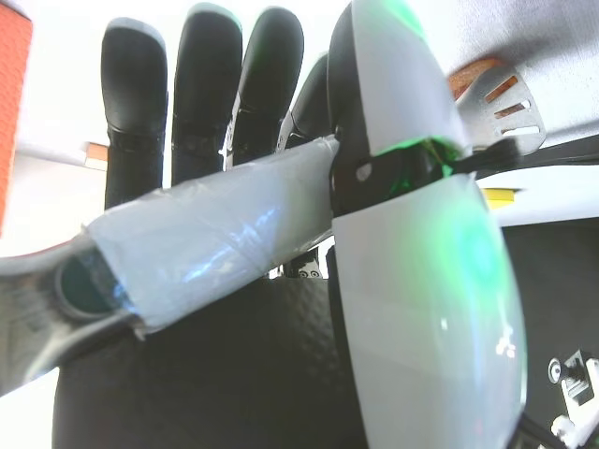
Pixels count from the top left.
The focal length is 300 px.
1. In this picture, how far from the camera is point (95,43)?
Approx. 14.6 centimeters
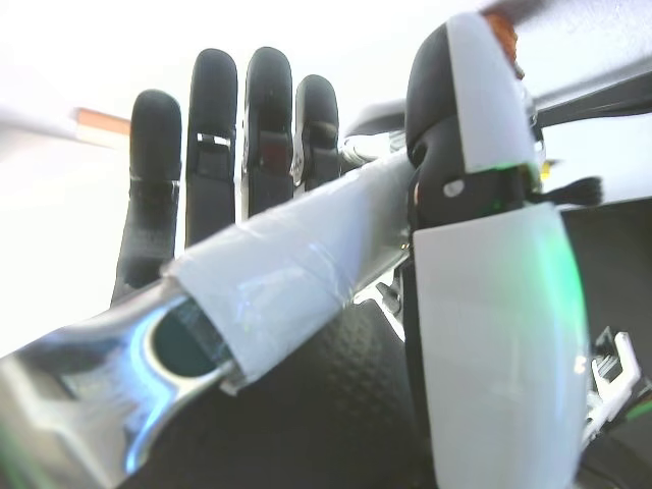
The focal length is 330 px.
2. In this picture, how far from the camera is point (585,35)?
Approx. 17.9 centimeters
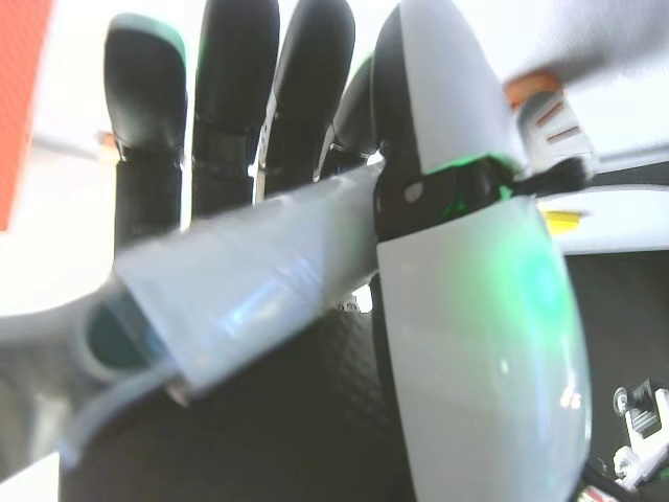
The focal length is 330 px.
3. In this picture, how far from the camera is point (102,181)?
Approx. 30.7 centimeters
